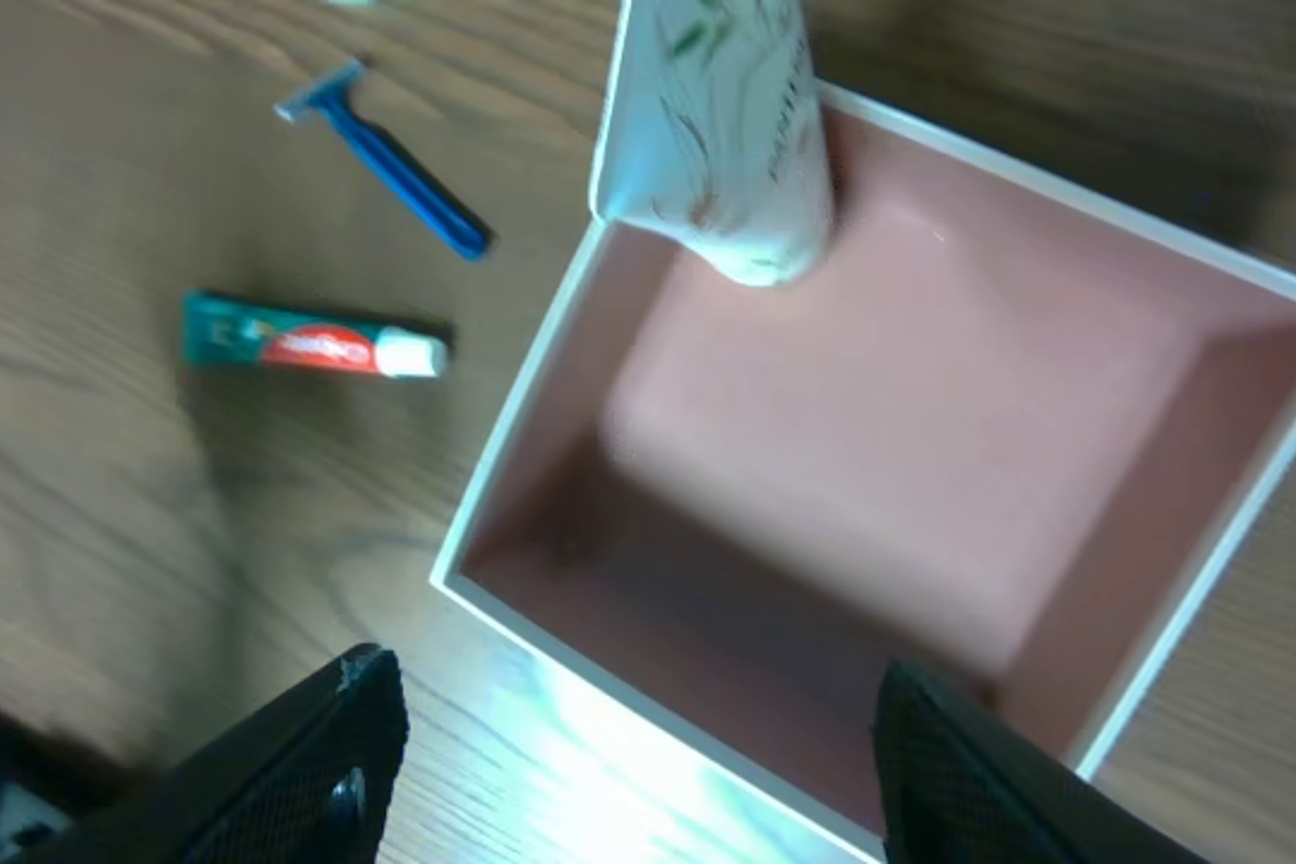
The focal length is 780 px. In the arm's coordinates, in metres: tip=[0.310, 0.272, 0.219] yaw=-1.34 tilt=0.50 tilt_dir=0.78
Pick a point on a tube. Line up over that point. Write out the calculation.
Tube: at (714, 121)
Going straight down, the gripper lands at: (787, 510)
Gap right in the image ≈ 0.002 m
Gap up in the image ≈ 0.089 m
Image right, in the arm's axes = (cos(yaw), sin(yaw)) = (cos(-1.34), sin(-1.34)) = (0.229, -0.973)
Image up, in the arm's axes = (-sin(yaw), cos(yaw)) = (0.973, 0.229)
Move = gap right × image right + gap up × image up = 0.002 × (0.229, -0.973) + 0.089 × (0.973, 0.229) = (0.087, 0.018) m
Target = tip + move = (0.310, 0.272) + (0.087, 0.018) = (0.397, 0.290) m
Distance to move = √(0.087² + 0.018²) = 0.089 m
Lined up already (within 0.02 m)? 0.089 ≥ 0.02, so no
